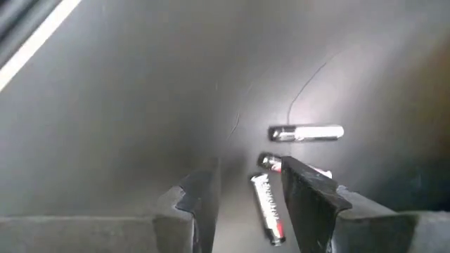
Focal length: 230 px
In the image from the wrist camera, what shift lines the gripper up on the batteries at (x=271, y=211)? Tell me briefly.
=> The move is 1.8cm right and 4.4cm down.
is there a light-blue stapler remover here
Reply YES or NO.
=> NO
